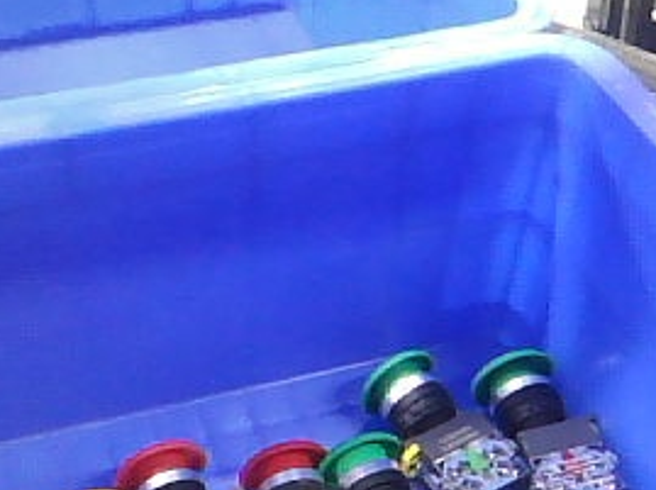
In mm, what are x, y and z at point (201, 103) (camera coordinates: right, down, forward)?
(-46, -51, 438)

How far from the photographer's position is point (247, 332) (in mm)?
518

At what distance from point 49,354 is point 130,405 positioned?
0.052 metres

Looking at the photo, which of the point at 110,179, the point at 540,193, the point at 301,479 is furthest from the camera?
the point at 540,193

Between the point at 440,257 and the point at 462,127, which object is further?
the point at 440,257

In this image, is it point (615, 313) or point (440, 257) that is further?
point (440, 257)

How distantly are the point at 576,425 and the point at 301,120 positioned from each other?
0.567 ft

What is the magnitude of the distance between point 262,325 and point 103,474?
0.305ft

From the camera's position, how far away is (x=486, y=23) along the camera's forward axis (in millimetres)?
537

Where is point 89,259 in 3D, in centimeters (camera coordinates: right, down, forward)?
(-9.2, 0.6, 46.0)

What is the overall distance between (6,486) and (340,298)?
163 mm

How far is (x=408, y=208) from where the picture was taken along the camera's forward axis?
50.3 cm

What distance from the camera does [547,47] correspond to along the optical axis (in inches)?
18.67

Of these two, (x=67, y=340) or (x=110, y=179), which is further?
(x=67, y=340)

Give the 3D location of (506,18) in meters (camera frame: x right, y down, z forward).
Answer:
(0.076, -0.096, 0.518)

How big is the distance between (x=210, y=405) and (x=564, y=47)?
21.7 cm

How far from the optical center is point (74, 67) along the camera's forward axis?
740 millimetres

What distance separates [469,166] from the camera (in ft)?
1.641

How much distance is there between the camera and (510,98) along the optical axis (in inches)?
19.00

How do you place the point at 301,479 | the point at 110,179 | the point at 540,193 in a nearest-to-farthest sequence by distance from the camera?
1. the point at 110,179
2. the point at 301,479
3. the point at 540,193

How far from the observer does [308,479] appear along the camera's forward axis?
0.472 metres

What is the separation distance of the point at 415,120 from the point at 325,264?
7.5 centimetres

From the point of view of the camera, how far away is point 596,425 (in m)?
0.499
